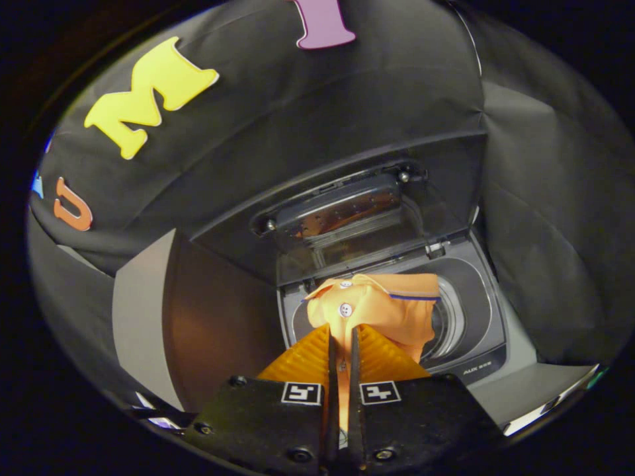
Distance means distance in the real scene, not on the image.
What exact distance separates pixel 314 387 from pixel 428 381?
0.041 meters

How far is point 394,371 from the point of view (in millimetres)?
68

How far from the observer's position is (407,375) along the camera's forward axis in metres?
0.064

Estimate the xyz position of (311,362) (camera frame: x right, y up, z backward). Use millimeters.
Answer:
(-5, -65, -82)

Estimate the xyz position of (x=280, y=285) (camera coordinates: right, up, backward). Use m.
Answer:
(-0.067, -0.096, -0.366)

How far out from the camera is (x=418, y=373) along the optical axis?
63 mm

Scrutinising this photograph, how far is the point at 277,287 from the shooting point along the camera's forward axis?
0.367 metres

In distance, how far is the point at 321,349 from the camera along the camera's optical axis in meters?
0.095

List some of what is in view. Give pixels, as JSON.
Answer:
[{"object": "dark top-loading washing machine", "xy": [479, 330]}, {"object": "orange polo shirt", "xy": [373, 307]}, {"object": "brown panel", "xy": [214, 323]}]

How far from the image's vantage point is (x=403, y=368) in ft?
0.227

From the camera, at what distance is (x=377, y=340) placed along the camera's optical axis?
0.098 metres

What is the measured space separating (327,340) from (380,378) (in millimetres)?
45

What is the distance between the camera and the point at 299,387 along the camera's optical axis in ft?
0.186
